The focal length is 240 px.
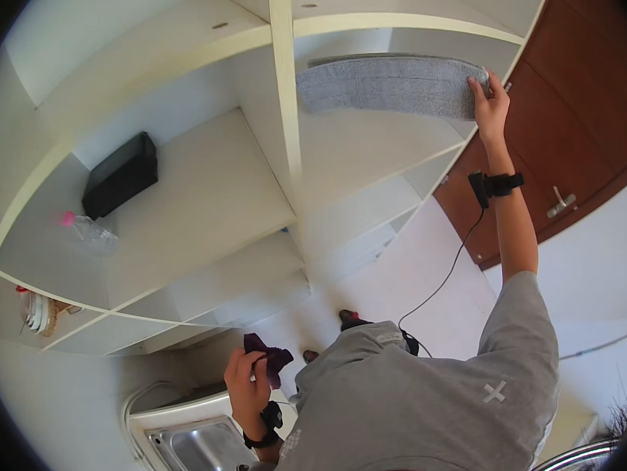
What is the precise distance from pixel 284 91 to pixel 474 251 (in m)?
1.80

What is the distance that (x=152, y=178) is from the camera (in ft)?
1.53

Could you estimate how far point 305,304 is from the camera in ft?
4.41

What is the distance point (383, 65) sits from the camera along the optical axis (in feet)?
1.12

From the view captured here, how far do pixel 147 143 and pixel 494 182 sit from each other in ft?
2.38

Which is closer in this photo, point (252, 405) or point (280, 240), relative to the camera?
point (252, 405)

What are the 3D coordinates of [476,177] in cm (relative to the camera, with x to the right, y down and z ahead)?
(29.3, -10.1, 35.3)

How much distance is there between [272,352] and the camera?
34.2 cm

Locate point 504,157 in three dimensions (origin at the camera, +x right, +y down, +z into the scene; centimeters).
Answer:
(31.0, -12.4, 28.6)

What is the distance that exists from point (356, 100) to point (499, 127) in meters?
0.30

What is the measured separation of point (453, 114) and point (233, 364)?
543 millimetres

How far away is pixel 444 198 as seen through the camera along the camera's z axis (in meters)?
1.65

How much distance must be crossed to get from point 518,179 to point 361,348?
0.50 meters

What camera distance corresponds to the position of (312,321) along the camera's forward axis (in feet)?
4.53

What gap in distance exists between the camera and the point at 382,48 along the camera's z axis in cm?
53.6

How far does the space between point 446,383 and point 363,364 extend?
0.693ft

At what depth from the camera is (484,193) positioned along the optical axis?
0.35m

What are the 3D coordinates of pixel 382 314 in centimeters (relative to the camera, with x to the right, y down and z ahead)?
(44.3, 52.1, 147.6)

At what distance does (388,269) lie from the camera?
4.861 ft
